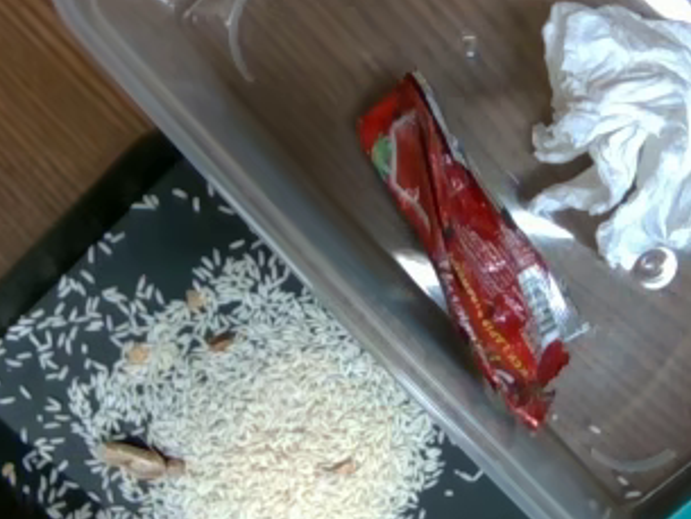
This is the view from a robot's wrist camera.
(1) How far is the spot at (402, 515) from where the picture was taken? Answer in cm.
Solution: 32.7
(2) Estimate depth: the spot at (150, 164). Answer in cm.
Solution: 30.2
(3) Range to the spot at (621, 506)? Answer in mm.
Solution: 326
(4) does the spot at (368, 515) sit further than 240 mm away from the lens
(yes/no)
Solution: Yes.
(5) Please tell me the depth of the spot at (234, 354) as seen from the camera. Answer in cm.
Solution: 31.4
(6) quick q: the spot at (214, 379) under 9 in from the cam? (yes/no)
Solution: No.
